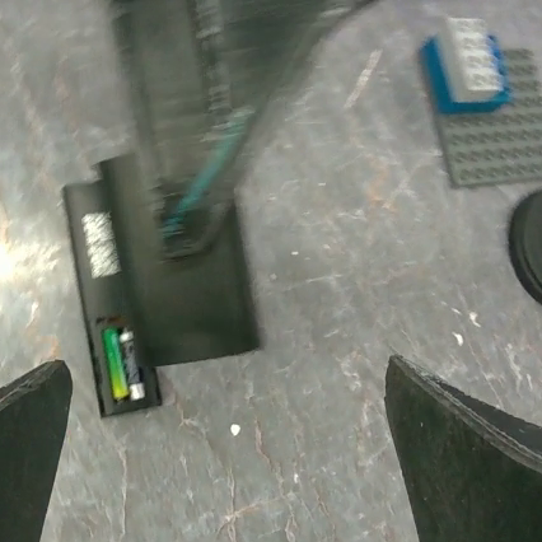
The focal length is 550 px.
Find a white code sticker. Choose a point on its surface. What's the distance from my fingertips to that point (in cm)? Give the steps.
Where the fingertips would meet: at (226, 370), depth ~ 14.9 cm
White code sticker: at (93, 222), depth ~ 35.4 cm
Ahead = object depth - fingertip depth = 35.4 - 14.9 = 20.5 cm
Right of the fingertips ~ -8.7 cm
Down from the fingertips ~ -7.2 cm
Straight-line distance = sqrt(ahead**2 + right**2 + down**2) = sqrt(20.5**2 + (-8.7)**2 + (-7.2)**2) = 23.4 cm
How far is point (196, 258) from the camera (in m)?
0.153
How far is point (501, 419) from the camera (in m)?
0.099
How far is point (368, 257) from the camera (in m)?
0.432
